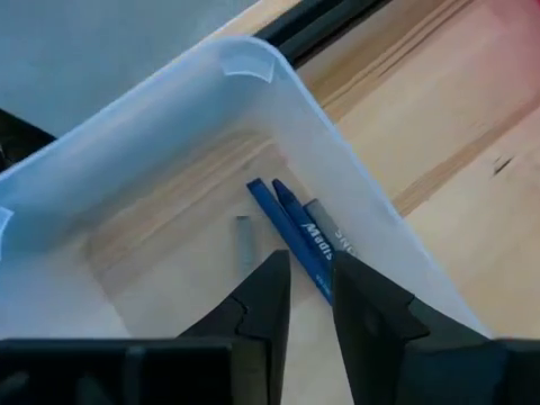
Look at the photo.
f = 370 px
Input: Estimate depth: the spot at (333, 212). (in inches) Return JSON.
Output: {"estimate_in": 7.1}
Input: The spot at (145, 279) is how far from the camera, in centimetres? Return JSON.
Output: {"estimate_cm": 17.8}
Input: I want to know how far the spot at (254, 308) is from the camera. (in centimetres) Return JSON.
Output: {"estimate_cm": 6.8}
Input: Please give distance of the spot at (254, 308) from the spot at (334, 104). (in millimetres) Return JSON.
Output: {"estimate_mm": 148}
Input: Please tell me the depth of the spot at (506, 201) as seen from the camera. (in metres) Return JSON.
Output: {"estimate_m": 0.180}
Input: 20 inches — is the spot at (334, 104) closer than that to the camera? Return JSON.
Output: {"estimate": true}
